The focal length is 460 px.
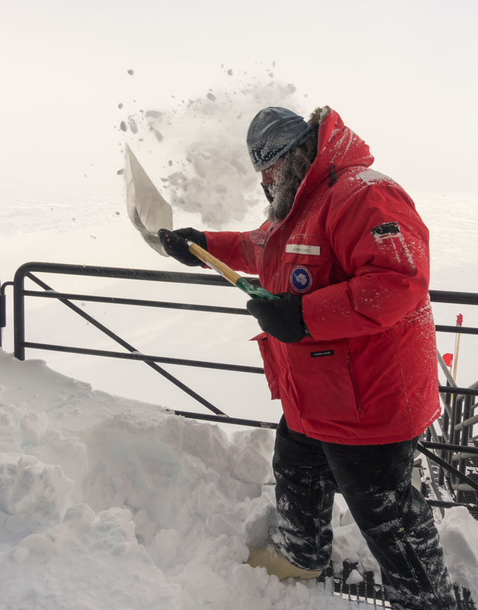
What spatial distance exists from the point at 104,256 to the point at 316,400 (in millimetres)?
15839

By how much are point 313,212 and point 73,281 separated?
20.9 m

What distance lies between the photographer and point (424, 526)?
1.47 metres

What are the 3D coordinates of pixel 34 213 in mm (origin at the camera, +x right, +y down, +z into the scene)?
(-6827, -3046, 15461)

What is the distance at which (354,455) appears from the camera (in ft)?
4.68

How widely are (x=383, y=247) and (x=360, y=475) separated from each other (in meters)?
0.71

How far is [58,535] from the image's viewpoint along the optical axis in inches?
52.8

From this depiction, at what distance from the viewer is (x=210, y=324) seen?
2061 centimetres

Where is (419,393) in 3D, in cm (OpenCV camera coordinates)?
(54, 26, 137)

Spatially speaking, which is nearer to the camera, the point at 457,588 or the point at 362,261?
the point at 362,261

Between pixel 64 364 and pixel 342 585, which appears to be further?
pixel 64 364

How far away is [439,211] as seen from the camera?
1025 inches

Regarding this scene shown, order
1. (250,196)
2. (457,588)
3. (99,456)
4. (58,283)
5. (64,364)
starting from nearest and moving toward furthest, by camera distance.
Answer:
(457,588)
(99,456)
(250,196)
(64,364)
(58,283)

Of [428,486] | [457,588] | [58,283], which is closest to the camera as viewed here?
[457,588]

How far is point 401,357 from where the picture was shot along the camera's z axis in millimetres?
1336

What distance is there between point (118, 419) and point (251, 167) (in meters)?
1.85

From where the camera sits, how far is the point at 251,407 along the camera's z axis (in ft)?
47.7

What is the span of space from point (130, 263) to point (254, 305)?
1552 centimetres

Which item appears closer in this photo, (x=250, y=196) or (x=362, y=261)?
(x=362, y=261)

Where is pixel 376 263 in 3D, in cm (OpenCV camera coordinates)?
(36, -11, 121)

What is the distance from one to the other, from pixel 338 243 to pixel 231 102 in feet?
7.48

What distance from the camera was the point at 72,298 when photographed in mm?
2576

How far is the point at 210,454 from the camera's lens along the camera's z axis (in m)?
2.19
